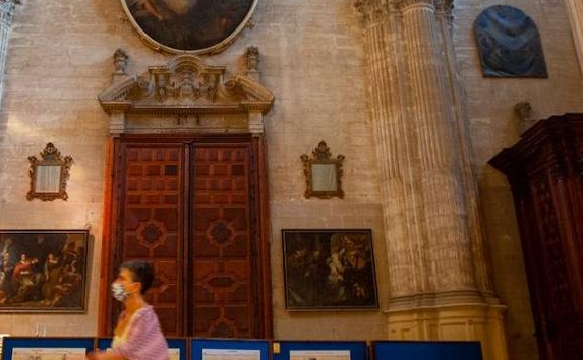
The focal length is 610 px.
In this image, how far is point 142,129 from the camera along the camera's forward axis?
12.3 metres

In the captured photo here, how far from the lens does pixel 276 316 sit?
1123cm

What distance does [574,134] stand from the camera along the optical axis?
1023cm

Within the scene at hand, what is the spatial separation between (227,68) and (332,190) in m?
3.41

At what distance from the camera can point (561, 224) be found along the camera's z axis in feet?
34.0

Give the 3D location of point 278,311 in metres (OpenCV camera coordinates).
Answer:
(-0.27, 2.43, 11.26)

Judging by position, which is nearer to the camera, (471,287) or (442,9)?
(471,287)

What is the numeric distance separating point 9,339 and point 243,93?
6.75 metres

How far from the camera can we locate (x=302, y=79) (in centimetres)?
1297

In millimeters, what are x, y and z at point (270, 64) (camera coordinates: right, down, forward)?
(-492, -2455, 13040)

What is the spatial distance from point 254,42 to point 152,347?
1157cm

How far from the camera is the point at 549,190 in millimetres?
10689

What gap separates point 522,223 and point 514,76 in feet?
10.7

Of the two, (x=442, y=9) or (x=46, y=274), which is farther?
(x=442, y=9)

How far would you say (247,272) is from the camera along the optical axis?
11.5m

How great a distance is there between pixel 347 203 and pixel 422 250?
173cm

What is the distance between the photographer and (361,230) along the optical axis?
11.9m

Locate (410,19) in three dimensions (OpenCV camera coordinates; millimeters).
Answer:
(2319, -3183, 12470)

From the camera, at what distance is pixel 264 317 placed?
11.1m

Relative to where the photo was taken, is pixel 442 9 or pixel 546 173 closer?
pixel 546 173

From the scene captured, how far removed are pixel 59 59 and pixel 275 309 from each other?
272 inches
